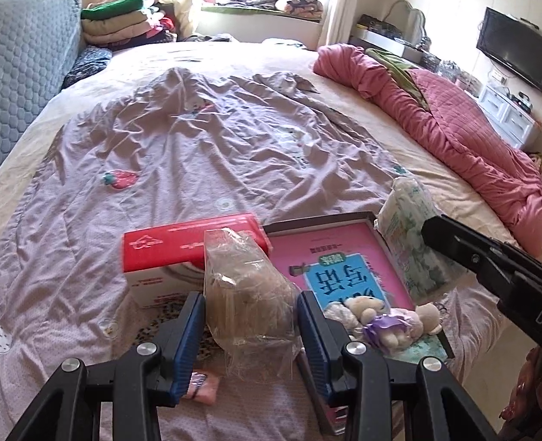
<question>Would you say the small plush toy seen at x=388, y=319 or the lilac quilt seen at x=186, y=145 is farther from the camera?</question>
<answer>lilac quilt</answer>
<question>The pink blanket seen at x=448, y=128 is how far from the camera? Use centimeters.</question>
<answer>75.6</answer>
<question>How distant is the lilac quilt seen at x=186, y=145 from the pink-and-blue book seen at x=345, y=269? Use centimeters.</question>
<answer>41.0</answer>
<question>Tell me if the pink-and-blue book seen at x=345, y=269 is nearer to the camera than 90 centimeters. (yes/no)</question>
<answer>yes</answer>
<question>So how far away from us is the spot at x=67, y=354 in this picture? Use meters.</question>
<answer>0.226</answer>
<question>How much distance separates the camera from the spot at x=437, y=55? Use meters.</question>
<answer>1.978</answer>
